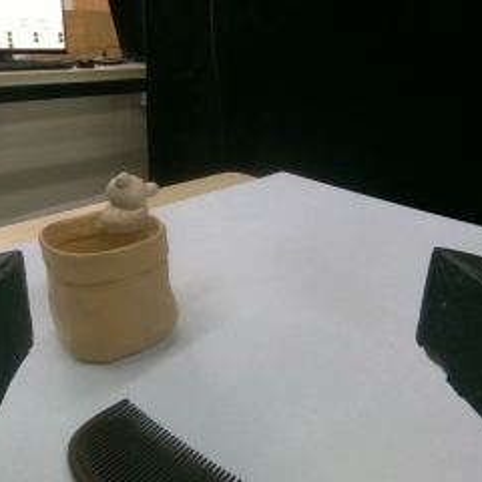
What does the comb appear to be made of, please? Possibly dark plastic
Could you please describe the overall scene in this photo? A pale tabletop holds a tan, sack-shaped container with a small animal figure on its rim, and a dark comb lies near the camera. Dark gripper fingers show at the left and right edges. Behind the table are a black backdrop and, at the upper left, a desk with part of a lit screen.
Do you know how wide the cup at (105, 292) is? Roughly 71 millimeters.
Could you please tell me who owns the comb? I'm sorry, but I can't tell who owns the comb from a photo.
